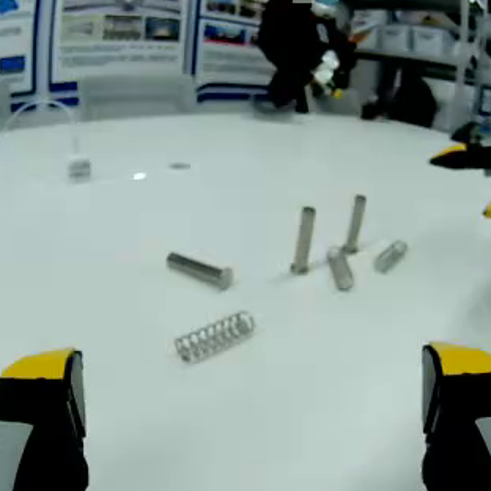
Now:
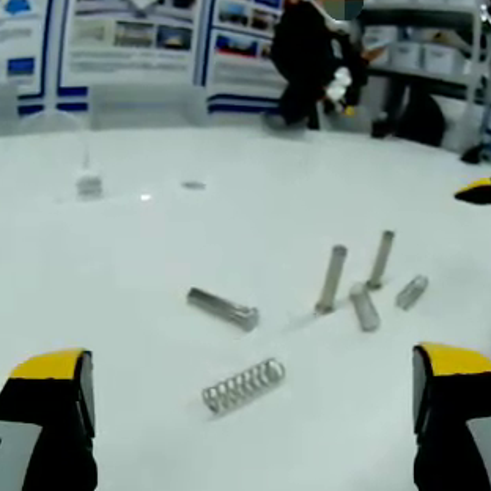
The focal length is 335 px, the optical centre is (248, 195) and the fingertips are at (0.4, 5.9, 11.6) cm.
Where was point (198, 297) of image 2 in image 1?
[177, 261]
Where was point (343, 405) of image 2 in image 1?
[315, 356]
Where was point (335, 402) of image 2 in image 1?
[307, 353]
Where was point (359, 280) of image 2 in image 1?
[336, 245]
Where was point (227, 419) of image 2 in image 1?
[200, 367]
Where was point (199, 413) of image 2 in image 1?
[175, 361]
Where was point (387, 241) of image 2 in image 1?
[360, 205]
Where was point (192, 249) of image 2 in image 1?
[175, 221]
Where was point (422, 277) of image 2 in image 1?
[401, 243]
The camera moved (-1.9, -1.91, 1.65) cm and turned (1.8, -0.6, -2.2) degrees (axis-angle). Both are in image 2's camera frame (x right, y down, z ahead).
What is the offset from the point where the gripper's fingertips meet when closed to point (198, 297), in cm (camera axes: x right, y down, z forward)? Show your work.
Same point in image 1: (177, 261)
Lens distortion: too large to triangulate
Depth ≈ 24.9 cm
Right of the camera ≈ -3.8 cm
Down from the camera ≈ 7.9 cm
From the fingertips = (right, down, depth) - fingertips = (-3.8, 7.9, 24.9) - (0.4, 5.9, 11.6) = (-4.2, 2.0, 13.3) cm
Would closing now pinch that exact spot? no
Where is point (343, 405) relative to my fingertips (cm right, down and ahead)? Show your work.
Same point in image 1: (315, 356)
Lens distortion: too large to triangulate
Depth ≈ 16.9 cm
Right of the camera ≈ 5.8 cm
Down from the camera ≈ 12.8 cm
From the fingertips = (right, down, depth) - fingertips = (5.8, 12.8, 16.9) - (0.4, 5.9, 11.6) = (5.4, 6.9, 5.3) cm
Would closing now pinch that exact spot? no
